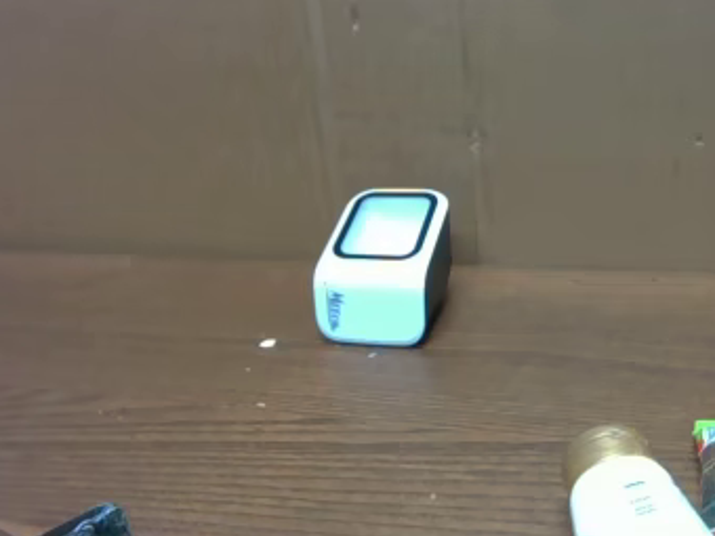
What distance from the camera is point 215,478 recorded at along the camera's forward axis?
1.373 ft

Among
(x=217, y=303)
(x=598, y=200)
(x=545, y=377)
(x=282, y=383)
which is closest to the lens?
(x=545, y=377)

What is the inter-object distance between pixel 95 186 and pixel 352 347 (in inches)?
16.97

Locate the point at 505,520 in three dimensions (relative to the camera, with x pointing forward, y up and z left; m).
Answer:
(0.345, -0.132, -0.078)

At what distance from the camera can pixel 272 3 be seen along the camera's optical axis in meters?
0.651

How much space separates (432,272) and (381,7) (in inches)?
9.65

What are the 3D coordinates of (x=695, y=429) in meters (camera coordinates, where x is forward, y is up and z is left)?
(0.362, -0.092, -0.192)

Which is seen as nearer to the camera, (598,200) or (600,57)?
(600,57)

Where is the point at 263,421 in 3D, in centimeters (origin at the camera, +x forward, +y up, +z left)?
(46.5, -10.2, 6.0)

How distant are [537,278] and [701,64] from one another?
22.6 cm

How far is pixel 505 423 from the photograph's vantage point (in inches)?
16.49

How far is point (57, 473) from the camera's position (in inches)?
17.60

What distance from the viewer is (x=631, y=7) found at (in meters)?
0.520

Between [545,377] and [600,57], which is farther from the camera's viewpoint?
[600,57]

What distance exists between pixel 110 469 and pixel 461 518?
0.225 m

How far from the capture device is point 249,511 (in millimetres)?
385

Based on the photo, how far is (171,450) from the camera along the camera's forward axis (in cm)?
45.1

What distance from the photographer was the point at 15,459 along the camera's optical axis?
469 mm

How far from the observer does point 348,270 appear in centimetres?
53.6

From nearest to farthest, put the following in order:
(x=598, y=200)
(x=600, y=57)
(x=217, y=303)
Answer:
(x=600, y=57)
(x=598, y=200)
(x=217, y=303)

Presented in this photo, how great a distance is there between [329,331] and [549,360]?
0.176 meters

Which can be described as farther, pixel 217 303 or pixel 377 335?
pixel 217 303

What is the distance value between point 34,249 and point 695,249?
76.0cm
